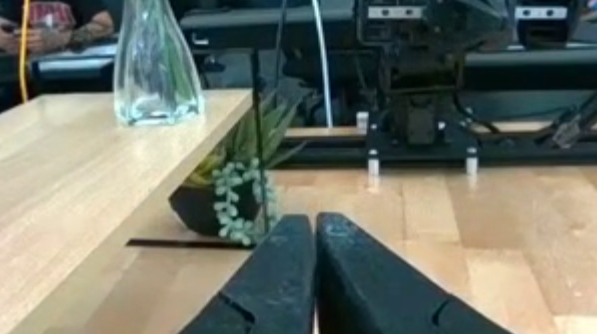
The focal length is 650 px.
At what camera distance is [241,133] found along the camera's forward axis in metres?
0.576

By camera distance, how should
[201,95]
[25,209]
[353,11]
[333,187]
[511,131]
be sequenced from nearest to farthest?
[25,209], [201,95], [353,11], [333,187], [511,131]

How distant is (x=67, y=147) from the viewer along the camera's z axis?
1.309ft

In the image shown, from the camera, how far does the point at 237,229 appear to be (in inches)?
22.83

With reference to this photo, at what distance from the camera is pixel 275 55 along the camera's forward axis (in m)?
1.122

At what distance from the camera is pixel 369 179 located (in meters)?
0.736

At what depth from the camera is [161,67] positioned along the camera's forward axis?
43.6 centimetres

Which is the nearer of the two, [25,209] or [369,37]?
[25,209]

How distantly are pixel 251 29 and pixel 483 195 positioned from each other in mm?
599

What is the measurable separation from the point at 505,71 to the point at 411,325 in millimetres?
1025

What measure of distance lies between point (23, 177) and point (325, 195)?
400mm

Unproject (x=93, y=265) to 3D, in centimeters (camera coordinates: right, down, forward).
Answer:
(-8.2, 3.9, 25.4)

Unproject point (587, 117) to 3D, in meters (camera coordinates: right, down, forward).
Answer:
(0.308, -0.055, 0.726)

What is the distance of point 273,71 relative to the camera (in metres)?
1.144

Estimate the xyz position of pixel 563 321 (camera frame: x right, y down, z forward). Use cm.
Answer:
(17.7, 10.4, 46.2)

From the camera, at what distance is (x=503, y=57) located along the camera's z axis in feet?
3.370

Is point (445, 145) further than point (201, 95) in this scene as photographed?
Yes

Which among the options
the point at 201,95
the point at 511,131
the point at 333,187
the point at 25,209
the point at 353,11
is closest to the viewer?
the point at 25,209

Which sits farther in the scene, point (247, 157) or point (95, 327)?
point (247, 157)

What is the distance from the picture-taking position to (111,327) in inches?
18.63

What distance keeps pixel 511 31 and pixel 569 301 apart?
0.664 ft

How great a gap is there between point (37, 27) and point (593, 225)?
235.3 centimetres

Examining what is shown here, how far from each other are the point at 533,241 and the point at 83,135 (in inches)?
15.09
